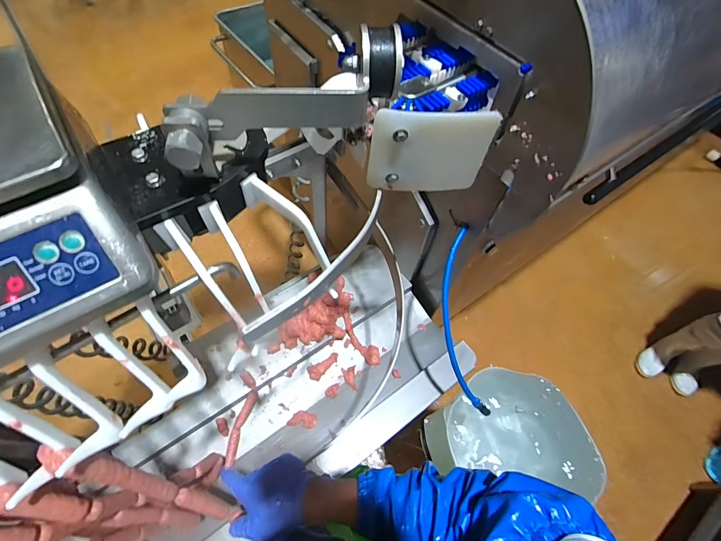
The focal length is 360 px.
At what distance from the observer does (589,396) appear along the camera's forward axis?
5.268 ft

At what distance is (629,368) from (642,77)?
1.645 meters

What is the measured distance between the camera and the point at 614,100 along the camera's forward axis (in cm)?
47.2

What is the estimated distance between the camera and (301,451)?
2.763 feet

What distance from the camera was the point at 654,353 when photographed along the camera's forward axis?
1.682 m

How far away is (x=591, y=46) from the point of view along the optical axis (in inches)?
16.01

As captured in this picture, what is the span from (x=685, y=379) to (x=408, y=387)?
159.1 centimetres

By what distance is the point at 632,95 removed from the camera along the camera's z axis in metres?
0.497

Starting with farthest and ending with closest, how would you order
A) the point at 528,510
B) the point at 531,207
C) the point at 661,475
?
the point at 661,475 > the point at 531,207 > the point at 528,510

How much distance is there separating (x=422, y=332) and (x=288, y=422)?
1.419ft

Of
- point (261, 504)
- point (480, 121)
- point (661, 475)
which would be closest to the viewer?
point (480, 121)

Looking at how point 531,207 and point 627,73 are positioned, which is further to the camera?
point 531,207

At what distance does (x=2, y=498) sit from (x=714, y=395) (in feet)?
7.785

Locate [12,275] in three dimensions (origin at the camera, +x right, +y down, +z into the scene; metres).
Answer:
(-0.268, 0.004, 0.280)

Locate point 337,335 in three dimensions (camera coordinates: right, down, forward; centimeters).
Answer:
(-6.1, 16.9, 95.0)

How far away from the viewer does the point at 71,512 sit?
1.244ft

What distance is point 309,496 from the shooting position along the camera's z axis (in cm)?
46.0

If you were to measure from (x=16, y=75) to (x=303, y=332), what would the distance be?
2.323 ft

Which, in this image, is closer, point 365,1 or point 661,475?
point 365,1

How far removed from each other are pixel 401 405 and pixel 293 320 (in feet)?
1.114

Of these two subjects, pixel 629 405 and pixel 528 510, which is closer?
pixel 528 510

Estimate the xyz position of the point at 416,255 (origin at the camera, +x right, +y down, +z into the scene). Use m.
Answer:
(0.154, -0.040, 1.001)

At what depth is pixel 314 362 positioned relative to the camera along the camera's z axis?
953 mm
